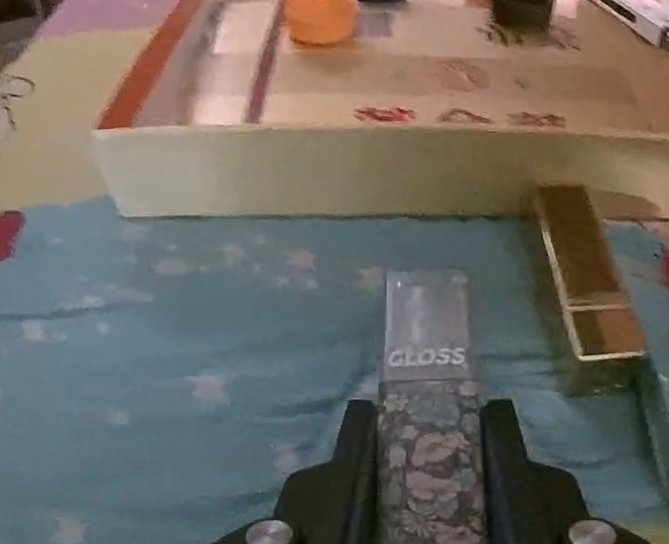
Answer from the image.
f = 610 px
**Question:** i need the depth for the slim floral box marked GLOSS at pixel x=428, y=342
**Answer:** 0.12 meters.

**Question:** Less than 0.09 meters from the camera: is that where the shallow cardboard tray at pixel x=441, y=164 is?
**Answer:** No.

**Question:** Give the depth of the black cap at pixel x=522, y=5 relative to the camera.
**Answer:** 0.24 meters.

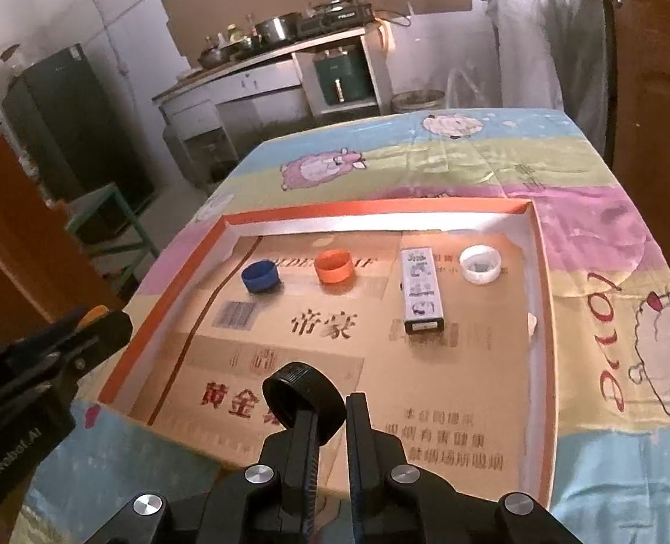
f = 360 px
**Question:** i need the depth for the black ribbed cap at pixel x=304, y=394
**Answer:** 0.11 meters.

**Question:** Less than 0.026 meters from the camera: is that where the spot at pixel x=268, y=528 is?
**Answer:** No.

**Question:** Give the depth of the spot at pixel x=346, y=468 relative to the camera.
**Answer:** 0.18 meters.

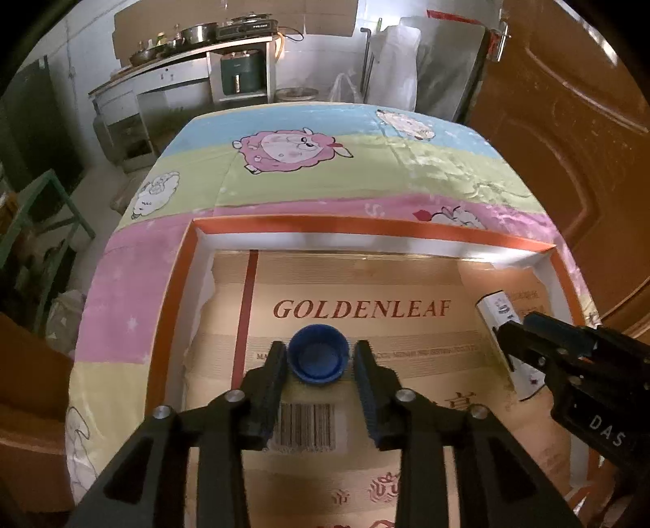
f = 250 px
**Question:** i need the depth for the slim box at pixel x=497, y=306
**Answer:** 0.14 meters.

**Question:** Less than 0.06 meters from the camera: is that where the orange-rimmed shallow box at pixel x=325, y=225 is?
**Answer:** No.

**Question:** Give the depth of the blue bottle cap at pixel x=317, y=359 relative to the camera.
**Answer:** 0.12 meters.

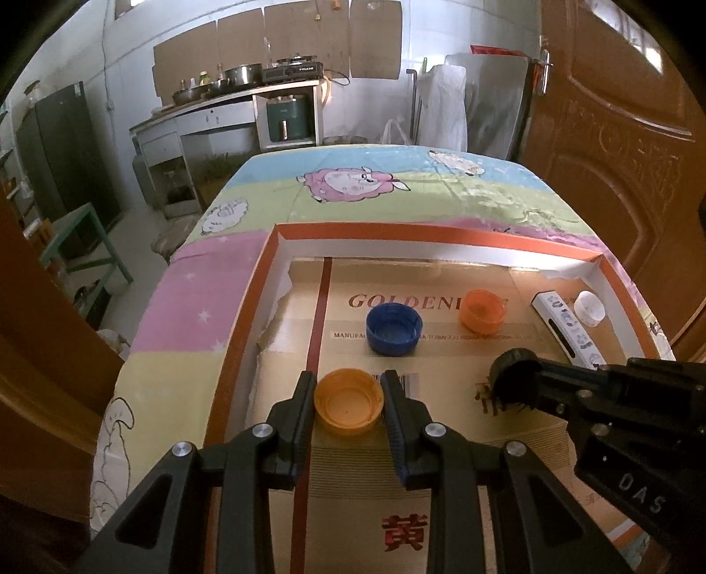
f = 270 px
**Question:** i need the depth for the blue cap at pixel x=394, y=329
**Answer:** 0.15 meters.

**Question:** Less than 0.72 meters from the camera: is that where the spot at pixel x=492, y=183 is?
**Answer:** Yes.

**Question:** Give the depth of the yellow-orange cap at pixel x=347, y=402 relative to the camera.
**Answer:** 0.11 meters.

